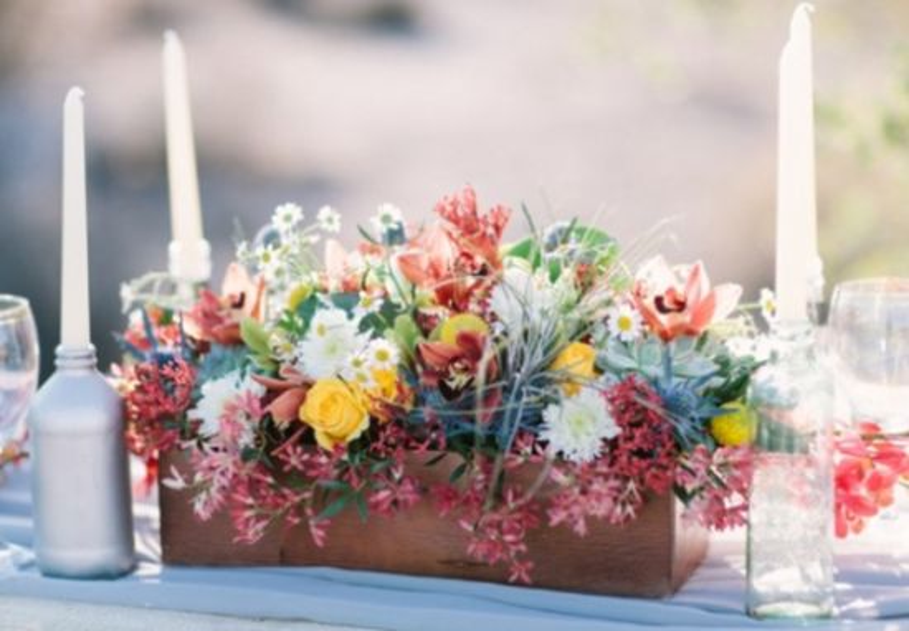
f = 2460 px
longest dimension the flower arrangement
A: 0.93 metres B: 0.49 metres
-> B: 0.49 metres
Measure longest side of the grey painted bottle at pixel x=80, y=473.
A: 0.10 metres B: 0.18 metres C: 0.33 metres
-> B: 0.18 metres
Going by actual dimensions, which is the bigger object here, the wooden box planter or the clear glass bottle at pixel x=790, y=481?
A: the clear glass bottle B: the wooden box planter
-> B: the wooden box planter
